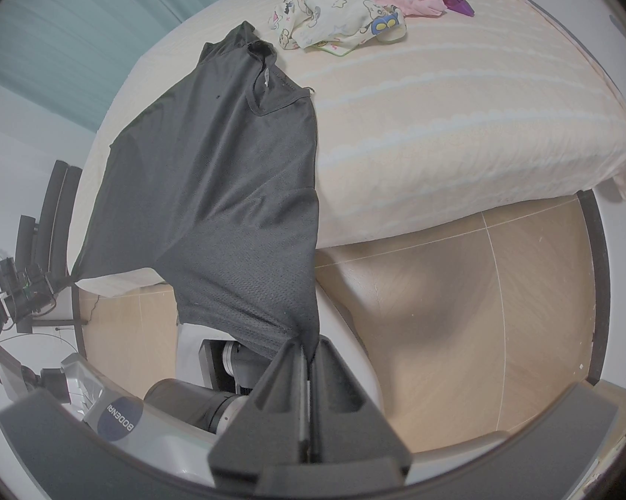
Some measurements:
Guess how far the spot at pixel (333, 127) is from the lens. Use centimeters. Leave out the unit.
19.3

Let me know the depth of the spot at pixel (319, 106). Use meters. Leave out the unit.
0.200

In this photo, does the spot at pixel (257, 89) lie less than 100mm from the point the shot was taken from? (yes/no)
No.

